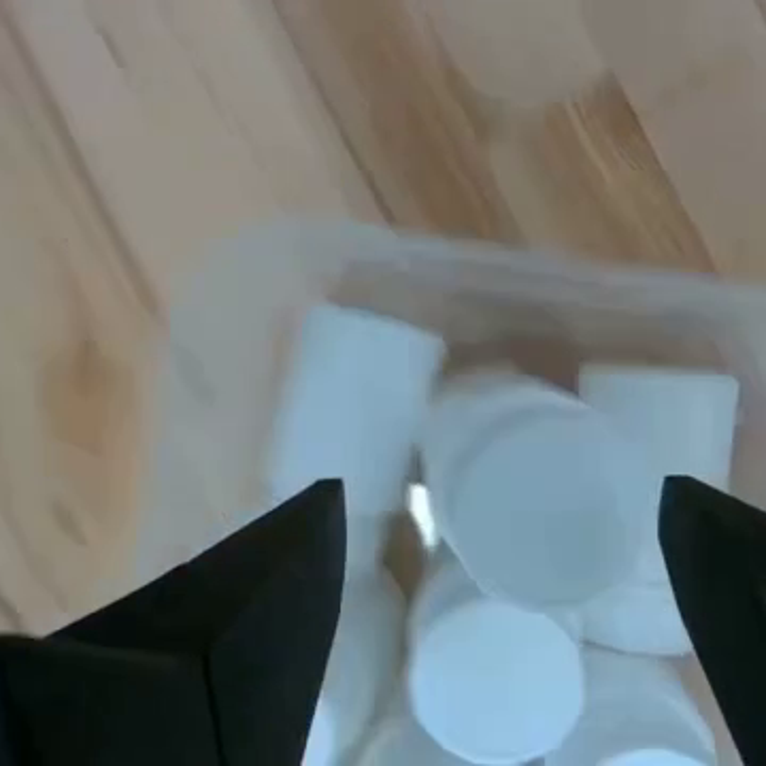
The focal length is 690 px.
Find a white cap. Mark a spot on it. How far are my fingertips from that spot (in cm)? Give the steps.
Where the fingertips would meet: pixel (511, 511), depth ≈ 11.0 cm
White cap: pixel (496, 673), depth ≈ 13.9 cm
Ahead = object depth − fingertip depth = 13.9 − 11.0 = 2.9 cm
Right of the fingertips ≈ 0.0 cm
Down from the fingertips ≈ 3.8 cm
Distance = √(ahead² + right² + down²) = √(2.9² + 0.0² + 3.8²) = 4.8 cm
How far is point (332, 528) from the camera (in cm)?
9.3
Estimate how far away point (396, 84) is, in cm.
20.6
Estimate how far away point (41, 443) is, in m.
0.226
